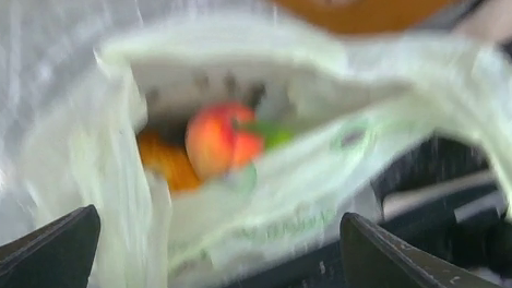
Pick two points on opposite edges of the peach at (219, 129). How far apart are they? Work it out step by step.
Real size ≈ 6.3 cm
Opposite edges: (211, 106), (234, 169)
Size in pixels = sqrt((234 - 211)^2 + (169 - 106)^2) = 67 px
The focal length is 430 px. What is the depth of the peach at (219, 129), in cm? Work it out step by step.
Distance = focal length * real size / size in pixels = 430 * 6.3 / 67 = 40.4 cm
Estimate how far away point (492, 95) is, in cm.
29.4
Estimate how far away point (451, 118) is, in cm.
31.6
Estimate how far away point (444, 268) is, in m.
0.093
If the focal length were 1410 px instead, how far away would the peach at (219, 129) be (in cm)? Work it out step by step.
Distance = focal length * real size / size in pixels = 1410 * 6.3 / 67 = 132.6 cm
